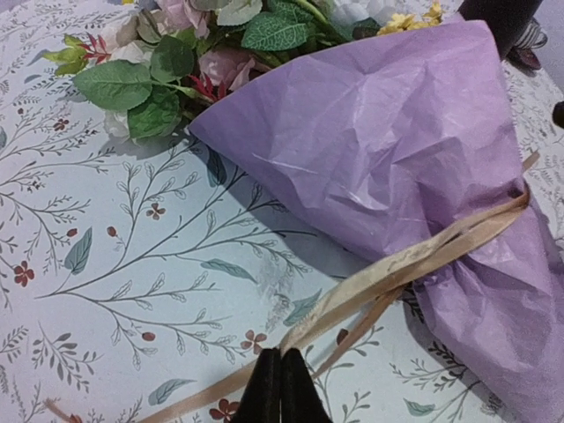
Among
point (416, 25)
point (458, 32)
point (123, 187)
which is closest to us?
point (458, 32)

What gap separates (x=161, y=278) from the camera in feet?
0.55

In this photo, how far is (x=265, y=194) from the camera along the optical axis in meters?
0.20

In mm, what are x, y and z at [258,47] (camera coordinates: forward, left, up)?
(144, 11, 85)

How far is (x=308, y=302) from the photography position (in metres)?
0.18

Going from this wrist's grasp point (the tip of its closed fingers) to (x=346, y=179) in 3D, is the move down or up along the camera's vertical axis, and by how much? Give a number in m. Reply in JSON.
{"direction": "up", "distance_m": 0.065}

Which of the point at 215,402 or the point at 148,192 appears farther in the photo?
the point at 148,192

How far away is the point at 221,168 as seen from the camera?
205 millimetres

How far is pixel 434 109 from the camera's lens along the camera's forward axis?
127 millimetres

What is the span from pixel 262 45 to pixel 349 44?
46 millimetres

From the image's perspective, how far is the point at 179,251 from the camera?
0.582 feet

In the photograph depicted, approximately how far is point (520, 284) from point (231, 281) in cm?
17.1

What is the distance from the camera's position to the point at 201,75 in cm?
17.8

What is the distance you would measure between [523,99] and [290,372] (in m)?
0.51

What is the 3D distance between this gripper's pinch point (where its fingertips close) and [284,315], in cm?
7.8

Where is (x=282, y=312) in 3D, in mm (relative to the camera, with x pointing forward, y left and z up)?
(172, -2, -62)

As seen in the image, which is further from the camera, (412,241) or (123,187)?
(123,187)

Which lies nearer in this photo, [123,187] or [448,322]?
[448,322]

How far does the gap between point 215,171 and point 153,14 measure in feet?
0.43

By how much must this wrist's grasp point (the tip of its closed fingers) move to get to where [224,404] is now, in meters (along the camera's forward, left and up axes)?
(0.050, 0.032, -0.060)

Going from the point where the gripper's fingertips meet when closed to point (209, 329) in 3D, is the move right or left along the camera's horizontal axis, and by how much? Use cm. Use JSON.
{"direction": "left", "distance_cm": 4.1}

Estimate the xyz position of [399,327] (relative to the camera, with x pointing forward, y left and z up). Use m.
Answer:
(0.177, -0.079, -0.079)

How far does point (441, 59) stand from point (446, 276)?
120 millimetres

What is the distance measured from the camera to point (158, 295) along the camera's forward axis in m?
0.16

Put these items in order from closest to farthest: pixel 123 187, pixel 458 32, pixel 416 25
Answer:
1. pixel 458 32
2. pixel 416 25
3. pixel 123 187

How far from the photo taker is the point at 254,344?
0.16 metres
